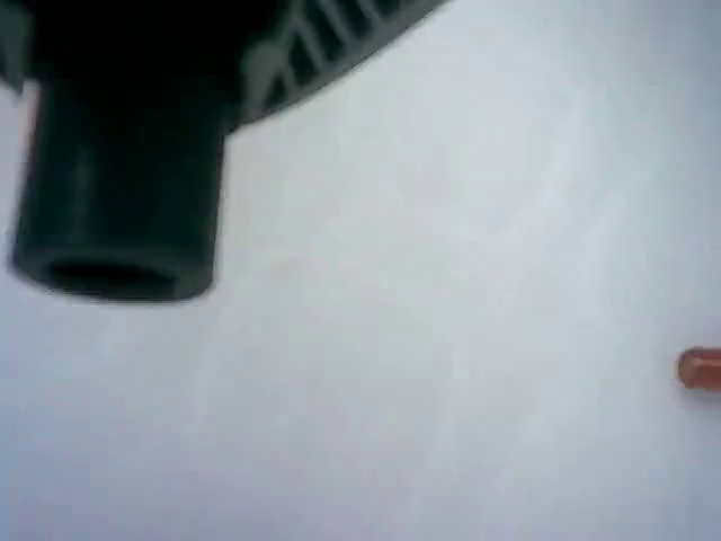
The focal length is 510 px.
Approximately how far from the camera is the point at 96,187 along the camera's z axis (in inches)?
2.45

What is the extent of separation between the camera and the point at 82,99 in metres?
0.064

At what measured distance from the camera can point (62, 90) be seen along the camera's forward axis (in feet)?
0.215

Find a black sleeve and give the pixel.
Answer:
[125,192]

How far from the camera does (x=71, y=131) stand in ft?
0.210
